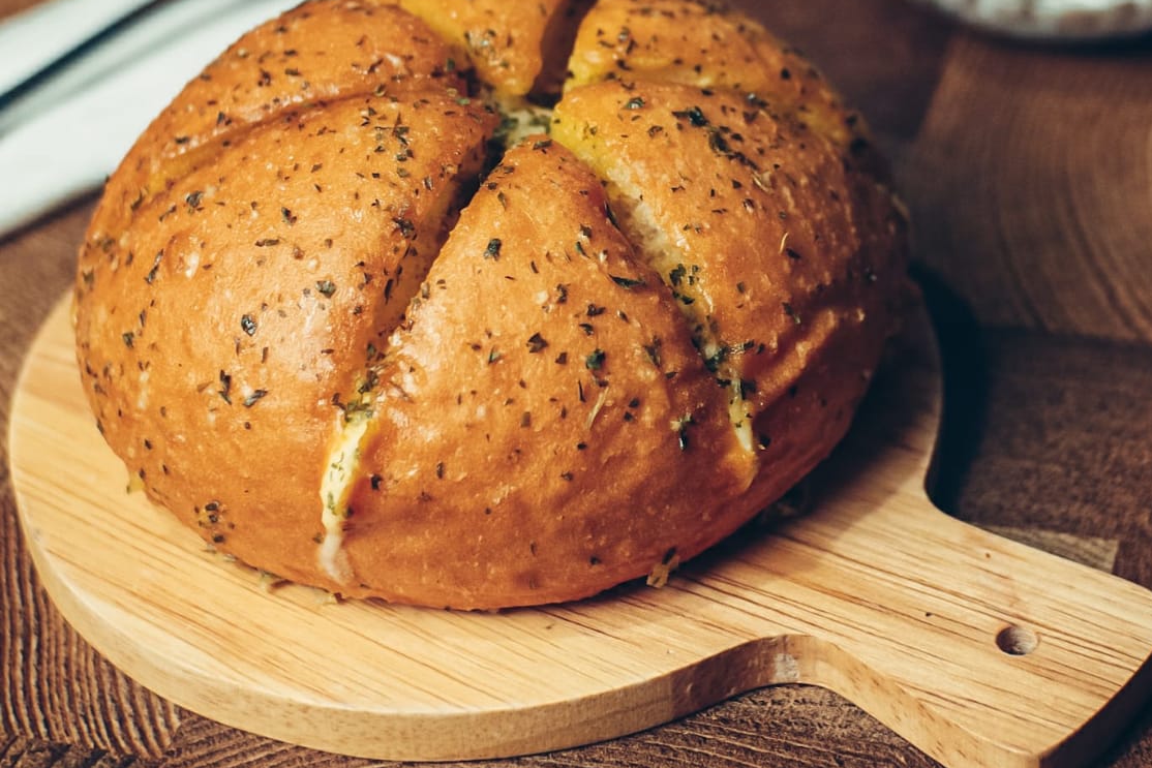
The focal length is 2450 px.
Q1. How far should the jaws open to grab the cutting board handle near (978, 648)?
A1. Around 3.6 cm, I'd say.

